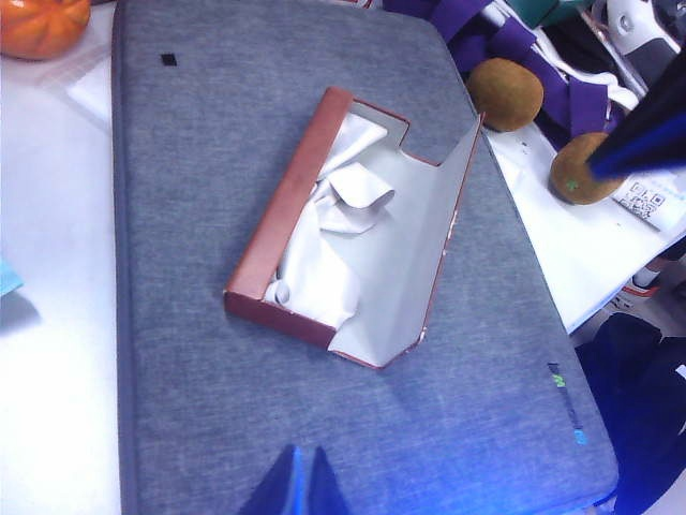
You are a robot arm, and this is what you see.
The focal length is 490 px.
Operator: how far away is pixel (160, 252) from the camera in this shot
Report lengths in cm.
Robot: 26.7 centimeters
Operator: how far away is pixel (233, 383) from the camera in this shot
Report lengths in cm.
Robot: 24.7 centimeters
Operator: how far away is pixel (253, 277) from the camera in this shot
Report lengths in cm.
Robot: 24.7 centimeters
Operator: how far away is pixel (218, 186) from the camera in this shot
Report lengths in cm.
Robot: 30.0 centimeters
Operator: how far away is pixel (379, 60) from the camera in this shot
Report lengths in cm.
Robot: 40.0 centimeters
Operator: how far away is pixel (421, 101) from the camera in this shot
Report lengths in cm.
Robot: 39.3 centimeters
